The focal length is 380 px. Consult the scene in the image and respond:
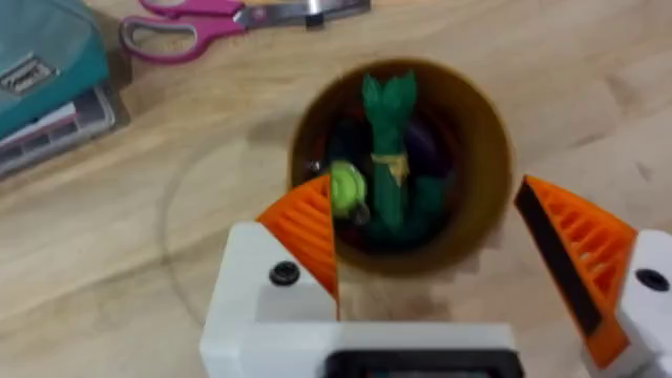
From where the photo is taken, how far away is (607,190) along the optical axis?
13.22 inches

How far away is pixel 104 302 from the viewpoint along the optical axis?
33.6 centimetres

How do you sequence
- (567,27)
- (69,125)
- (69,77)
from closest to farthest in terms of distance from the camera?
(69,77) → (69,125) → (567,27)

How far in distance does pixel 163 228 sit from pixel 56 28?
16.9 centimetres

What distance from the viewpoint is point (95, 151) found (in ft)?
1.14

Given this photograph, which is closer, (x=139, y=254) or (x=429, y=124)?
(x=429, y=124)

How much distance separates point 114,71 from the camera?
0.35 m

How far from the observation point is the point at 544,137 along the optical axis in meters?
0.34

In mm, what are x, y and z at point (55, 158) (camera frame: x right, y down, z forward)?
(-252, -32, 346)

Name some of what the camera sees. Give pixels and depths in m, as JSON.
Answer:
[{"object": "small green leafy toy vegetable", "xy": [387, 147], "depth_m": 0.265}]

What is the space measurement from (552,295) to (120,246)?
0.38 metres

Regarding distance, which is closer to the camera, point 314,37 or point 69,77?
point 69,77

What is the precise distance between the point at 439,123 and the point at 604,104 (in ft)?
0.56

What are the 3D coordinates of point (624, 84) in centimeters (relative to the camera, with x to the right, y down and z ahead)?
(26.2, -9.7, 34.4)

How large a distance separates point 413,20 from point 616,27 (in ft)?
0.61

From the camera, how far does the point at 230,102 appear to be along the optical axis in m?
0.35

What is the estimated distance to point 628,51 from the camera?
1.137 feet

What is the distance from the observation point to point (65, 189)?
0.35m
